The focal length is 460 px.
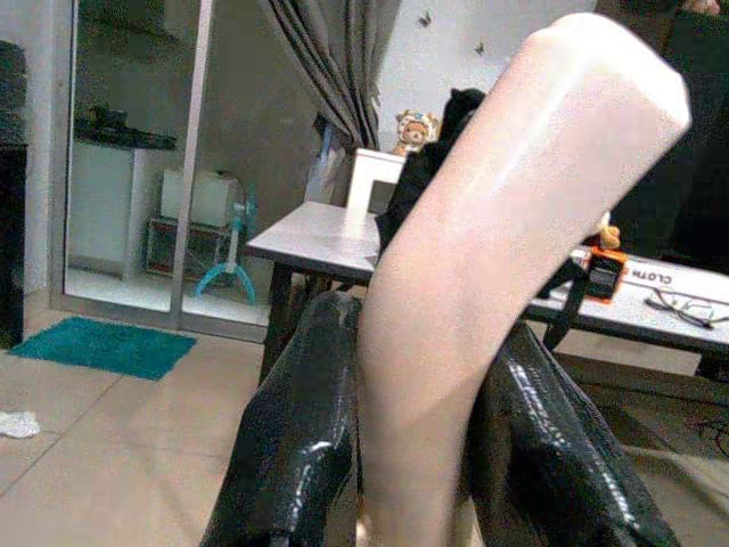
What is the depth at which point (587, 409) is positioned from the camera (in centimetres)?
6.0

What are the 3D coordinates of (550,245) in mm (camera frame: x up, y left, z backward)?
(3, -27, -65)

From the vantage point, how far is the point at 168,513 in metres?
0.924

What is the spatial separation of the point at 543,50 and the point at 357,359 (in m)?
0.052

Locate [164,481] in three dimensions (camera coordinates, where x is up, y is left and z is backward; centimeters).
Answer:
(-46.0, 42.9, -99.1)

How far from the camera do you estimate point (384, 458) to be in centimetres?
7.1

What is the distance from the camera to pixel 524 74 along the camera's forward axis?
0.214 ft

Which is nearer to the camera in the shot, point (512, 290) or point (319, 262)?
point (512, 290)

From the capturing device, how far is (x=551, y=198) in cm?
6.4

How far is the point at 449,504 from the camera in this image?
0.240 feet

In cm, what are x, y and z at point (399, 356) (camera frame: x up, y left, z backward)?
(-1.3, -0.5, -6.6)

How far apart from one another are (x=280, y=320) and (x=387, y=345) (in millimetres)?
690

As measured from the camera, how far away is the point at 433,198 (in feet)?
0.219

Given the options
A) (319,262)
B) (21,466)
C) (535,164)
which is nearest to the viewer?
(535,164)

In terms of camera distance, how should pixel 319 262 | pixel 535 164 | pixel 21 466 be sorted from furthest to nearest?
pixel 21 466
pixel 319 262
pixel 535 164

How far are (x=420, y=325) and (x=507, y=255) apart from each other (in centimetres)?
1.5

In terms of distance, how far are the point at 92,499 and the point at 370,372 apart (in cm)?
110.8

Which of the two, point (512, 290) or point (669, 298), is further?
point (669, 298)

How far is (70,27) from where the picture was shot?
4.605 feet

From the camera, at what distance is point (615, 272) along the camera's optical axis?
69.7 centimetres

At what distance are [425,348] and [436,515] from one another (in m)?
0.030

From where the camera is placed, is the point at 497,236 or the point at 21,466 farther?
the point at 21,466

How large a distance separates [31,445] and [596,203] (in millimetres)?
1289
